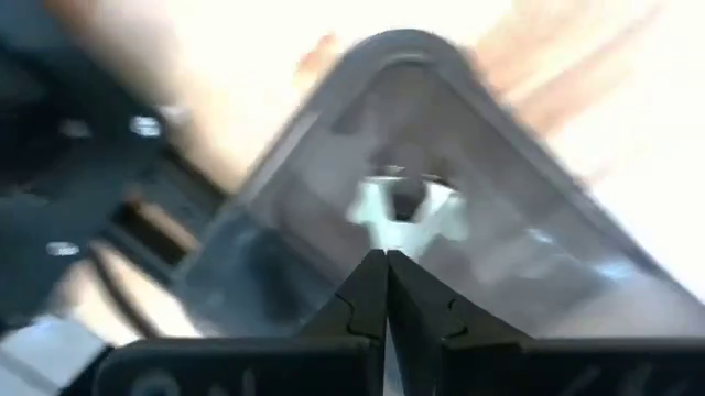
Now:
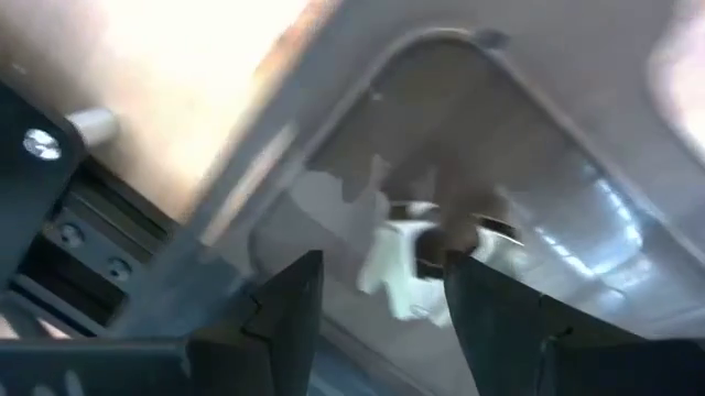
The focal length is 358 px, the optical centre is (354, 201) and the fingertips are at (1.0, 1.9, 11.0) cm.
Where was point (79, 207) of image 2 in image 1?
[160, 172]
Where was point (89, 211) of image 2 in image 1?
[166, 176]
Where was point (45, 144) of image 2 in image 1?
[145, 126]
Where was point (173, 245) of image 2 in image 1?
[224, 205]
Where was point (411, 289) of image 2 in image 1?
[388, 227]
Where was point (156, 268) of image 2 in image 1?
[212, 221]
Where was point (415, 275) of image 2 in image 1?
[389, 218]
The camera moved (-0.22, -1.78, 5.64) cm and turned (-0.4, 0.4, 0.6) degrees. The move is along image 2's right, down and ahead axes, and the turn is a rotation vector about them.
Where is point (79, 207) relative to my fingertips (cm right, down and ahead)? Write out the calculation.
Same point in image 1: (160, 172)
Lens distortion: small
With the camera's turn undone = (160, 172) rotated by (0.4, -0.4, -0.6) degrees = (156, 171)
Shift in x = 156 - 79 = 77 px
Pixels from centre = 156 - 354 = -198 px
Depth = (focal length · move right - pixels from centre · move ahead) / shift = (358 · (-0.22) - (-198) · 5.64) / 77 = (-78.76 - (-1116.72)) / 77 = 1037.96 / 77 = 13.5 cm
Right of the camera = (x - centre x) · depth / focal length = (79 - 354) · 13.5 / 358 = -10.4 cm
Down from the camera = (y - centre y) · depth / focal length = (207 - 201) · 13.5 / 358 = 0.2 cm
Offset = (right, down, depth) - fingertips = (-10.4, 0.2, 13.5) - (1.0, 1.9, 11.0) = (-11.4, -1.7, 2.5) cm
If I closed now, would that point be between the fingertips? no
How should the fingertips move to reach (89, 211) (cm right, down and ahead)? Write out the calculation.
Same point in image 1: (166, 176)
Lens distortion: small
With the camera's turn undone = (166, 176) rotated by (0.4, -0.4, -0.6) degrees = (162, 175)
Shift in x = 162 - 89 = 73 px
Pixels from centre = 162 - 354 = -192 px
Depth = (focal length · move right - pixels from centre · move ahead) / shift = (358 · (-0.22) - (-192) · 5.64) / 73 = (-78.76 - (-1082.88)) / 73 = 1004.12 / 73 = 13.8 cm
Right of the camera ≈ -10.4 cm
Down from the camera ≈ 0.4 cm
Offset = (right, down, depth) - fingertips = (-10.4, 0.4, 13.8) - (1.0, 1.9, 11.0) = (-11.4, -1.5, 2.8) cm
If I closed now, would that point be between the fingertips? no
